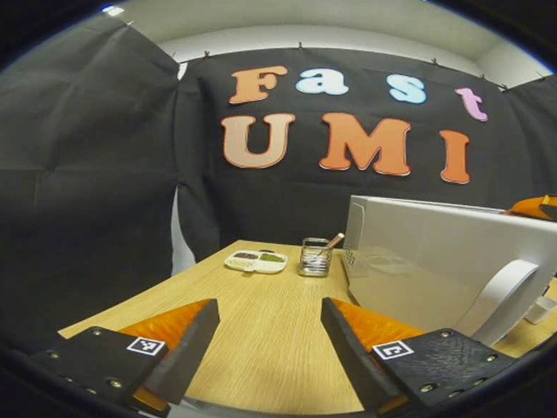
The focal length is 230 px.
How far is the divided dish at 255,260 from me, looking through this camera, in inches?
25.5 inches

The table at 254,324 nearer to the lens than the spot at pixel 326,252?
Yes

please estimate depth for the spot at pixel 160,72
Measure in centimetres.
89.1 centimetres

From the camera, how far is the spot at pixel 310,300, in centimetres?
44.6 centimetres

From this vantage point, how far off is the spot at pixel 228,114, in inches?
39.7 inches

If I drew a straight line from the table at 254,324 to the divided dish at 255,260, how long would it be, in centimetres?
31.7 centimetres

